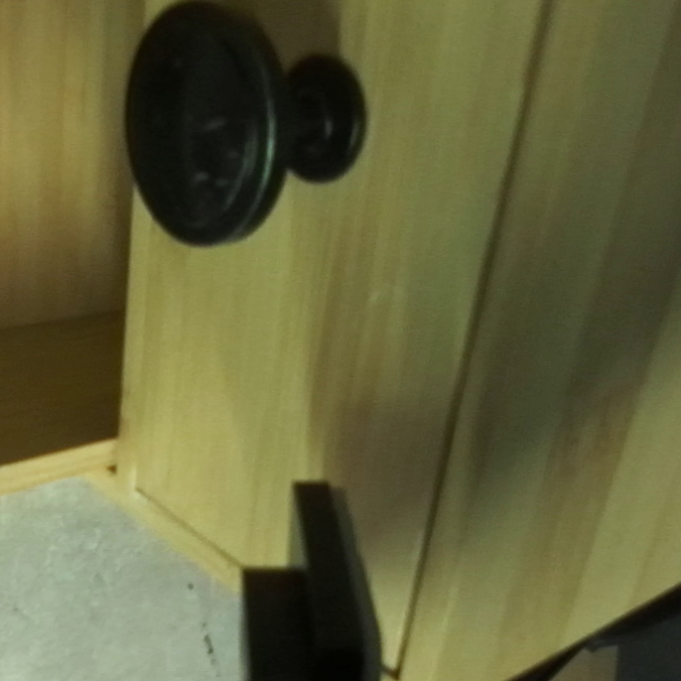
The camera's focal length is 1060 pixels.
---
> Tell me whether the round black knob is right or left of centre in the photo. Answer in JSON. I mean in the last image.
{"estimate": "left"}
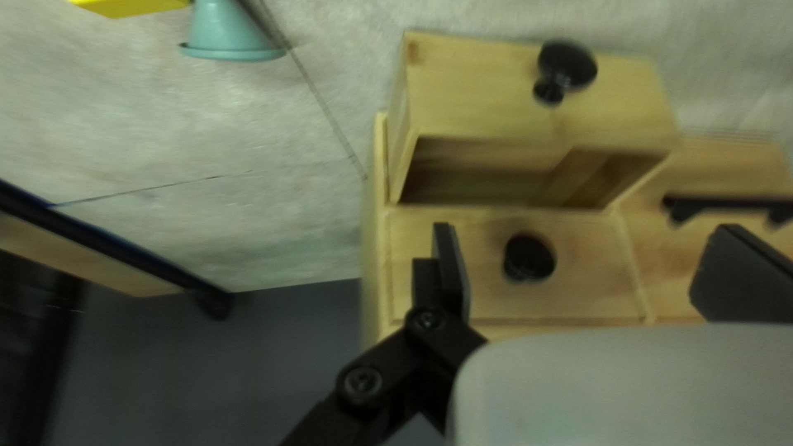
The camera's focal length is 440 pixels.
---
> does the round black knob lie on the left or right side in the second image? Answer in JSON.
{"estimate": "right"}
